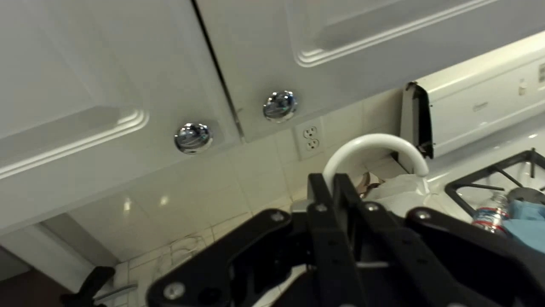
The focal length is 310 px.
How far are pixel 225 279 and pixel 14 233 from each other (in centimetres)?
75.5

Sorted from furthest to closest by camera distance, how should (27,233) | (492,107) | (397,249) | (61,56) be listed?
(492,107) → (27,233) → (61,56) → (397,249)

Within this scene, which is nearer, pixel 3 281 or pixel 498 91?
pixel 498 91

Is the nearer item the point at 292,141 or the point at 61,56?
the point at 61,56

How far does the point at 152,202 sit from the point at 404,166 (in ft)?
2.083

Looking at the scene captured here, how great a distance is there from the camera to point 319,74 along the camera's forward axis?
0.899ft

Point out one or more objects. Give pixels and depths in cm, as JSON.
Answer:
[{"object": "knob", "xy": [279, 106], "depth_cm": 26.5}]

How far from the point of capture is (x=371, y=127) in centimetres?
77.4

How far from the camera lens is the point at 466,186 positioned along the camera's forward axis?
0.763 m

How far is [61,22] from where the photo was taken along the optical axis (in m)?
0.191

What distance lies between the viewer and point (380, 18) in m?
0.264

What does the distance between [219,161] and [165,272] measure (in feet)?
0.993

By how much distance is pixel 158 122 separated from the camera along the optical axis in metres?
0.251

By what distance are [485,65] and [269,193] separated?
0.554 meters

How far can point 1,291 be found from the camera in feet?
5.256

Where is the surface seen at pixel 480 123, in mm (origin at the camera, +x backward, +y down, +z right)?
(-702, -72, 462)

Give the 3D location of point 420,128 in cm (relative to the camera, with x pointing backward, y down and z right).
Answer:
(-71.5, -6.2, 33.2)

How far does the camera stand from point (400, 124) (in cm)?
79.8
